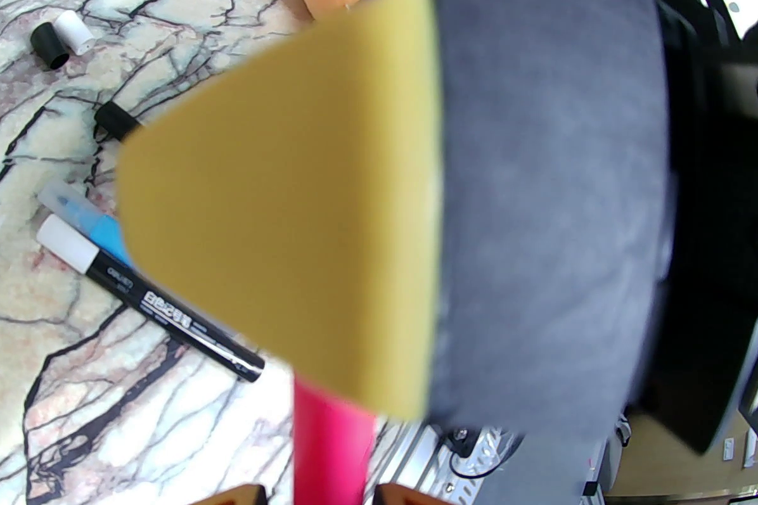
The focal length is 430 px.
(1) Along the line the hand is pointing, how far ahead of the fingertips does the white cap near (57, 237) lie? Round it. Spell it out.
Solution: Four inches
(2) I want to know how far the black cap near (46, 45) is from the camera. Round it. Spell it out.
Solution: Seven inches
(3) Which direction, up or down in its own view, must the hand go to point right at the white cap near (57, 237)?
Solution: Up
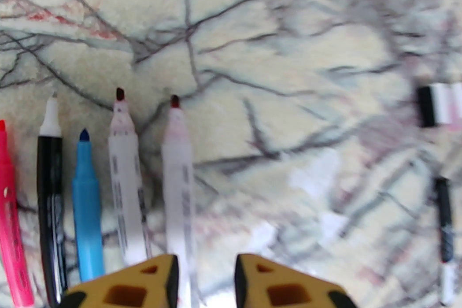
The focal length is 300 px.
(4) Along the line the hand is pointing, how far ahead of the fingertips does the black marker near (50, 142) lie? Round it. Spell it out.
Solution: Two inches
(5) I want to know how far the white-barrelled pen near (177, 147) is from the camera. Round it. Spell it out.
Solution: Six inches
